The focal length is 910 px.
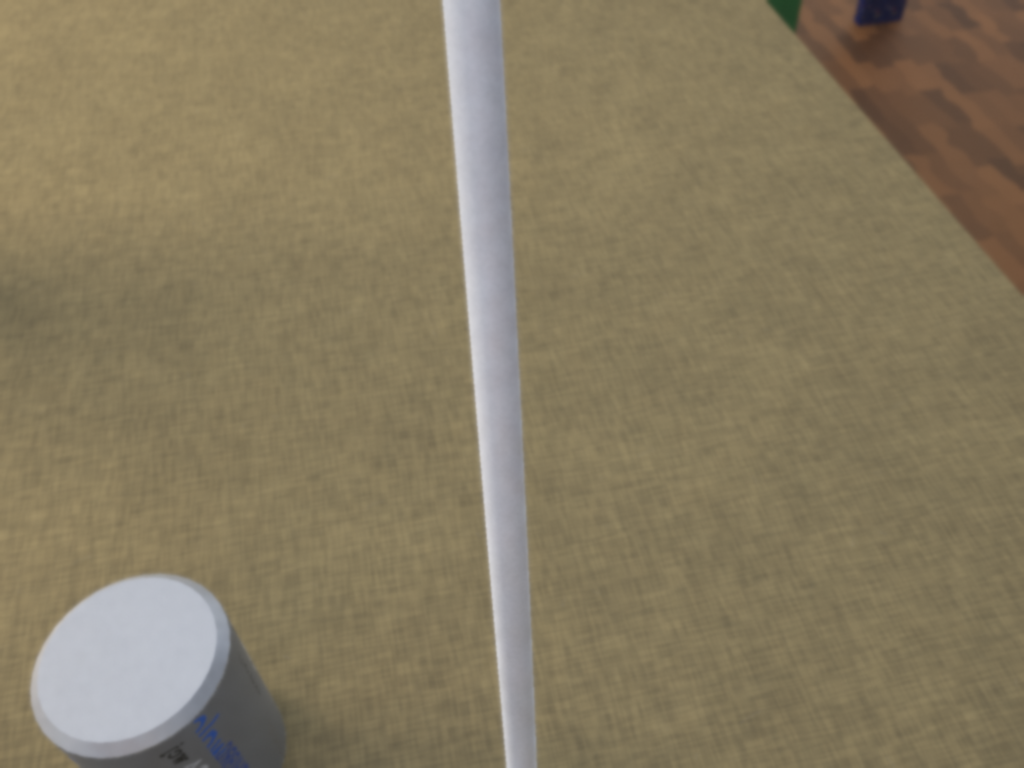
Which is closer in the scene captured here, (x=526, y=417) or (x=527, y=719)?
(x=527, y=719)

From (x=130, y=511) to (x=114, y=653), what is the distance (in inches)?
7.52

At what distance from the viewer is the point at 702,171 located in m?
0.722

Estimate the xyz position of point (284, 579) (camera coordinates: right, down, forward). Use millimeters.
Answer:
(-122, 105, 488)

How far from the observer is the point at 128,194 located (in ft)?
2.374

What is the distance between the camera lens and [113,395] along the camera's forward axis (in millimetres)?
580

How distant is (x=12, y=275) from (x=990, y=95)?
8.386ft

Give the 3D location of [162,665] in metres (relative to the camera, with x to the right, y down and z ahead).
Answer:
(-0.131, 0.106, 0.340)

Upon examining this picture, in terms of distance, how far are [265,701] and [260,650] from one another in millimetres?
69

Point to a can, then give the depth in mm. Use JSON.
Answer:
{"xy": [154, 682], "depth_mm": 336}

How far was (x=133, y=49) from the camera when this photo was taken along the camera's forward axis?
88.1 centimetres

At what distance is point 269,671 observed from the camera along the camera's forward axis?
0.453 meters

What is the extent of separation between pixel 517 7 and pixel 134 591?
2.426 feet

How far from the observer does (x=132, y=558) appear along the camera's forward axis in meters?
0.499

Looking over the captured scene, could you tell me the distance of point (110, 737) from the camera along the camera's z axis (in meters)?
0.323

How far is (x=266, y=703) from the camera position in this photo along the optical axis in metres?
0.397

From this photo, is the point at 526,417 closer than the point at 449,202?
Yes

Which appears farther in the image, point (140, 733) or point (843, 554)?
point (843, 554)
